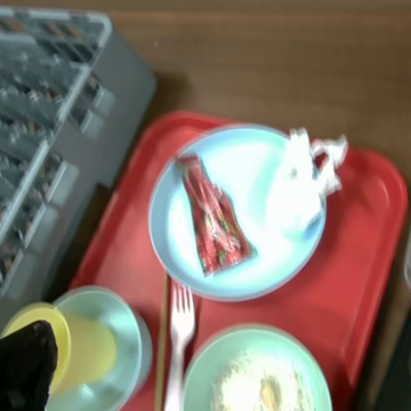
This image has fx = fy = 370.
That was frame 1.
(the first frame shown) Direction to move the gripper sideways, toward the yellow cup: left.
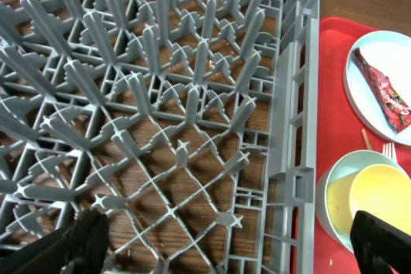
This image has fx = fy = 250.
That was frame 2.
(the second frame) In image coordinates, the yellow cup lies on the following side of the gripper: right.
